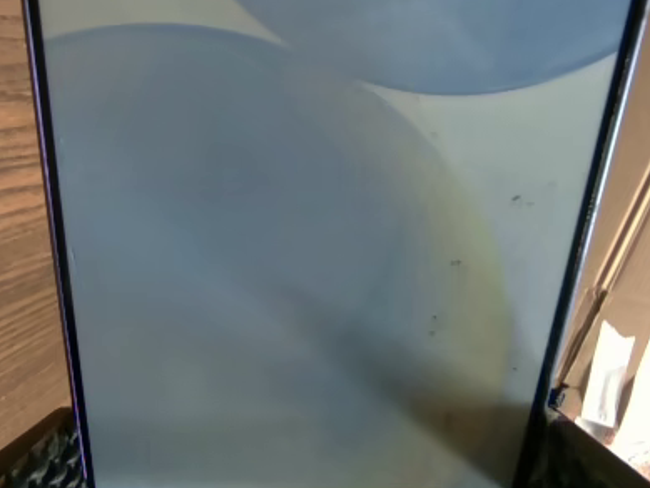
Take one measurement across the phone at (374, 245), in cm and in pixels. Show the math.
True size ≈ 7.2 cm
Edge pixels: (54, 245), (582, 245)
Size in the image = 582 - 54 = 528 px
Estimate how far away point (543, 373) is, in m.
0.080
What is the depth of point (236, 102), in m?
0.068
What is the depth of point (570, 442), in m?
0.075
